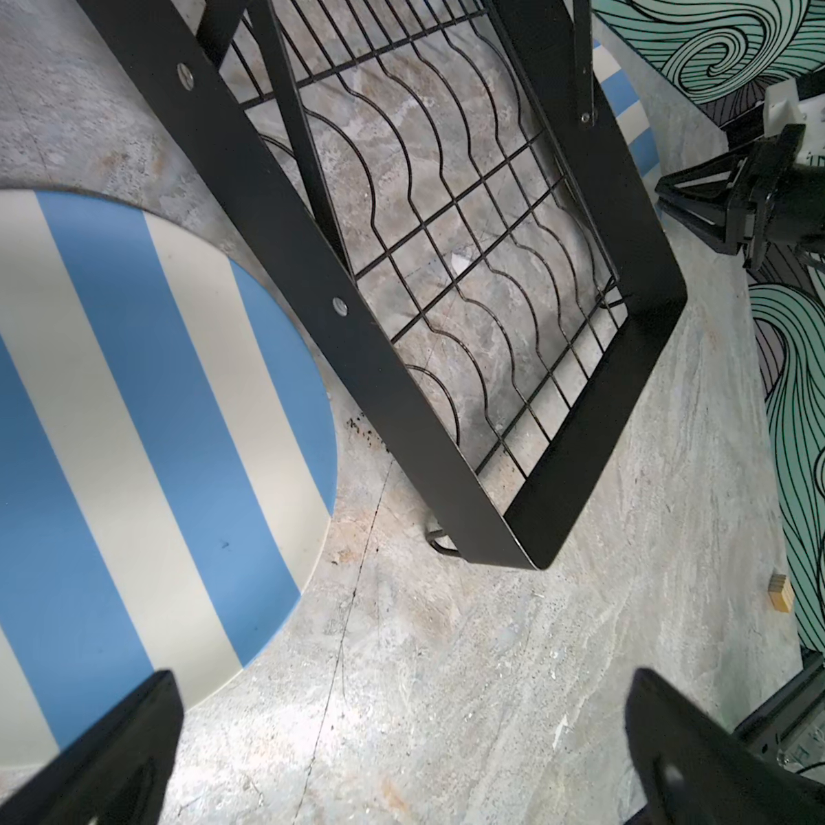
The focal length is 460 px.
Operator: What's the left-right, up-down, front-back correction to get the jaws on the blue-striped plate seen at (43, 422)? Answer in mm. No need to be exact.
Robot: Left 137 millimetres, up 8 millimetres and forward 101 millimetres
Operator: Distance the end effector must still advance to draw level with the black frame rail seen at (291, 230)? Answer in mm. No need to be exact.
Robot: 140 millimetres
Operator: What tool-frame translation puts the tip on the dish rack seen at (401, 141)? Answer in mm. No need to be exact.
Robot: Right 2 millimetres, up 105 millimetres and forward 258 millimetres
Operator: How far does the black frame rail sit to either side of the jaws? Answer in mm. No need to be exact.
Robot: Left 43 millimetres
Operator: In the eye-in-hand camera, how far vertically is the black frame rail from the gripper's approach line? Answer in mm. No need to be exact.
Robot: Up 69 millimetres
